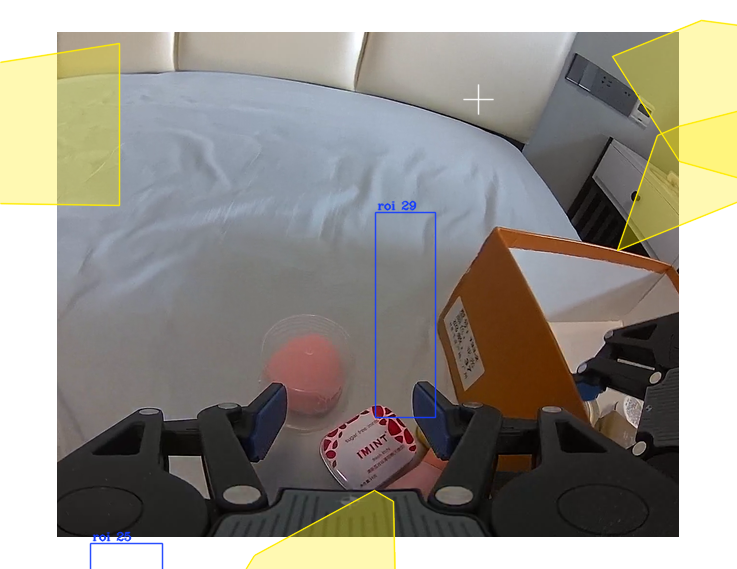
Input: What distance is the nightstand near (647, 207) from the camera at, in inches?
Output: Estimated at 26.7 inches.
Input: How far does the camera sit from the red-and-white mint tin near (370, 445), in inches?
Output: 8.6 inches.
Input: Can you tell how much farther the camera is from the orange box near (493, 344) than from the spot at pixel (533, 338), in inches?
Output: By about 1.5 inches.
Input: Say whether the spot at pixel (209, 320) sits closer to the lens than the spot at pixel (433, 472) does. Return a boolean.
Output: False
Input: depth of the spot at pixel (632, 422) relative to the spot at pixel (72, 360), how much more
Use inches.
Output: That's about 1.4 inches.
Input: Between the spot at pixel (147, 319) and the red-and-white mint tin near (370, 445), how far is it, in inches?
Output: Close to 8.1 inches.
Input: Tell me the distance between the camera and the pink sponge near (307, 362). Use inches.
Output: The camera is 8.5 inches from the pink sponge near (307, 362).
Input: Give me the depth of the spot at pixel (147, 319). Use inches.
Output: The spot at pixel (147, 319) sits about 10.2 inches away.
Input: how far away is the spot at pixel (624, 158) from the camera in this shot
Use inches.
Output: About 30.2 inches.
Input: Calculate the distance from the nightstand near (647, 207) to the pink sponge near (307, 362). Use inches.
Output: Roughly 35.5 inches.
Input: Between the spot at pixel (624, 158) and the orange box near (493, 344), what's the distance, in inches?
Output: My estimate is 36.0 inches.
